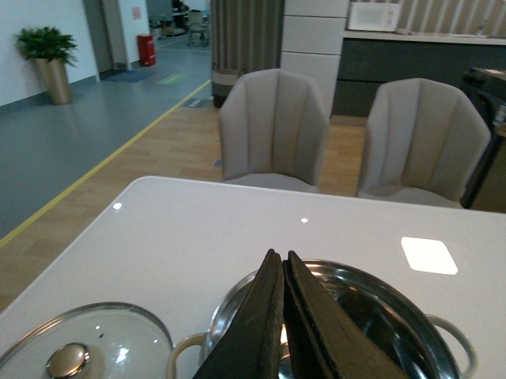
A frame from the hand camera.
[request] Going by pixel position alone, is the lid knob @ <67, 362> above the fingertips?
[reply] no
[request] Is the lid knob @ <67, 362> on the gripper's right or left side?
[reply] left
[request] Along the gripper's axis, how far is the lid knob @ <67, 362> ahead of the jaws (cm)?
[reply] 13.7cm
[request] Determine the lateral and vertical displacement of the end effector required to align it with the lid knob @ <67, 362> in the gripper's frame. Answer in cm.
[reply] 22.2cm to the left / 28.1cm down
